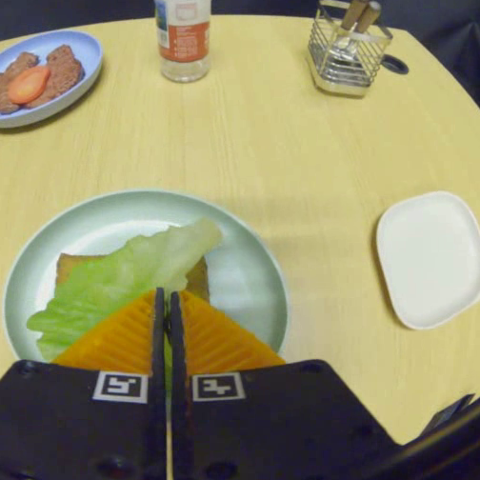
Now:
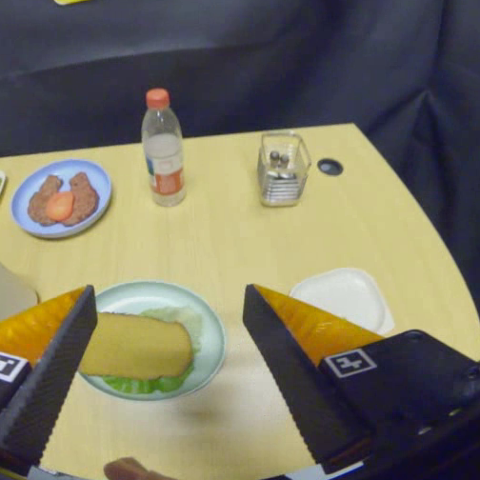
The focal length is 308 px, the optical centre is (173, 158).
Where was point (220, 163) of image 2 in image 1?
[255, 40]
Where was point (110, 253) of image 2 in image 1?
[92, 147]
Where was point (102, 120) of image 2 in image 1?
[102, 0]
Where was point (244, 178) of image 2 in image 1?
[289, 59]
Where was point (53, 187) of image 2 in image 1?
[25, 65]
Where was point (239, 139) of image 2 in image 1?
[277, 20]
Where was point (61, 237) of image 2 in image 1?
[24, 126]
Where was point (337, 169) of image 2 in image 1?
[402, 69]
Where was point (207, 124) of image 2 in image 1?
[234, 6]
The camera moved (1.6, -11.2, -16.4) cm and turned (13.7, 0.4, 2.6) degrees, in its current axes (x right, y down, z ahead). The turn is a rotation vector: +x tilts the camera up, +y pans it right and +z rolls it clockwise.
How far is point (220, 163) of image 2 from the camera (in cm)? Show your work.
Same point in image 1: (255, 40)
Lens distortion: too large to triangulate
Depth ≈ 62.9 cm
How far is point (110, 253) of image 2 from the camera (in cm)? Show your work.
Same point in image 1: (92, 147)
Lens distortion: too large to triangulate
Depth ≈ 46.6 cm
